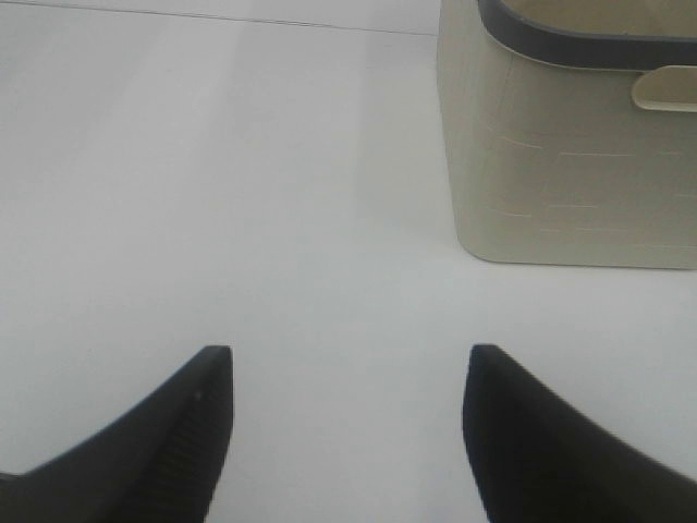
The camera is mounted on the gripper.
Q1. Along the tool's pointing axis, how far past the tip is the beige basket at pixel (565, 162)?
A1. 25.4 centimetres.

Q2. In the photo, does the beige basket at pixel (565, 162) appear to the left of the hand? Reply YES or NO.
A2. NO.

